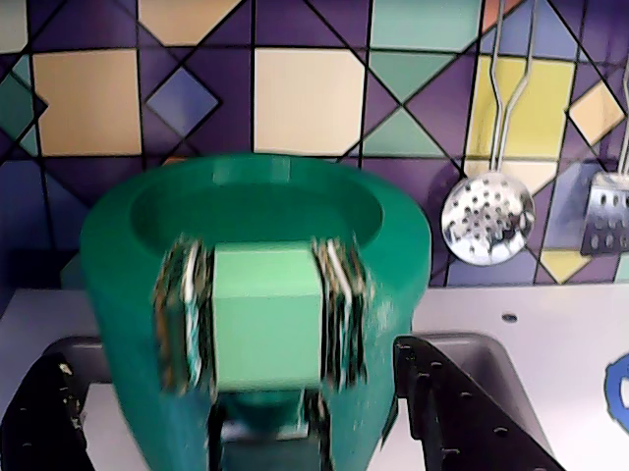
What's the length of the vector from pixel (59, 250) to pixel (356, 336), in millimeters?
about 277 mm
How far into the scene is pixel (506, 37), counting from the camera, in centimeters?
about 31.3 cm
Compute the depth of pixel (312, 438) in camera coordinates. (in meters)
about 0.143 m
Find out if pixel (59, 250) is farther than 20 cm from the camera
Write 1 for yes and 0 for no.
1
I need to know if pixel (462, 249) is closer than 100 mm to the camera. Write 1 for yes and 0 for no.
0
